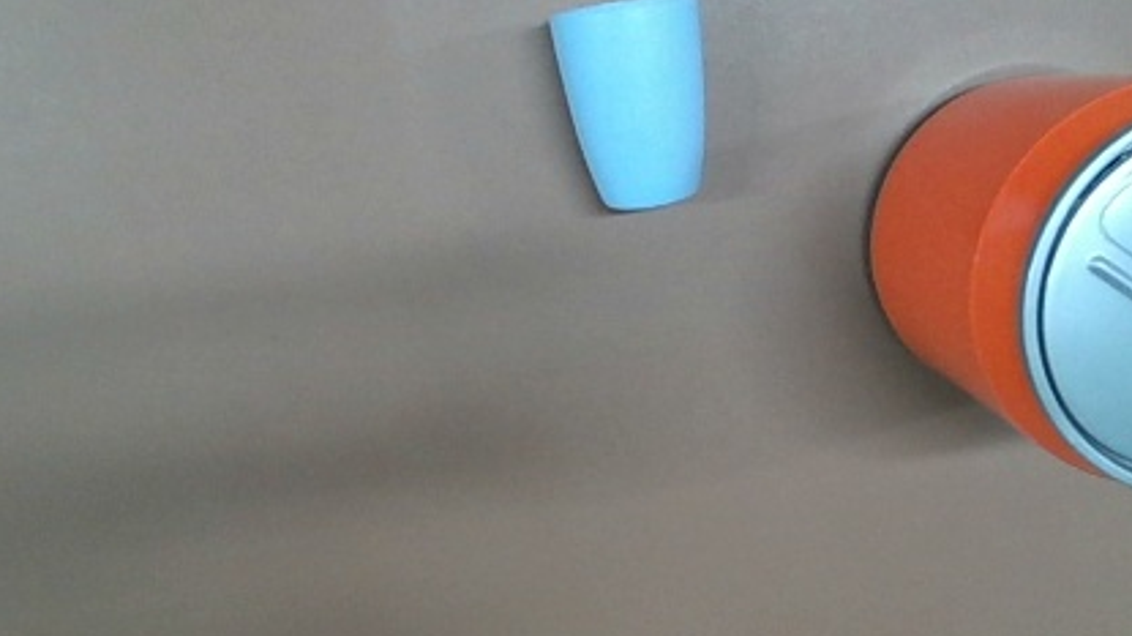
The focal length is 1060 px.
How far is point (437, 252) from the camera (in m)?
0.616
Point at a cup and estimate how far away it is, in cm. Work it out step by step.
Pixel: (626, 55)
Edges: (621, 0), (655, 204)
Span in pixels = sqrt((655 - 621)**2 + (204 - 0)**2) = 207 px
Actual span ~ 10.6 cm
Distance from the camera = focal length * actual span / span in pixels = 1060 * 10.6 / 207 = 54.3 cm
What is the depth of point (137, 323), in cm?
62.1
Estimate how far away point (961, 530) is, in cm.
65.5
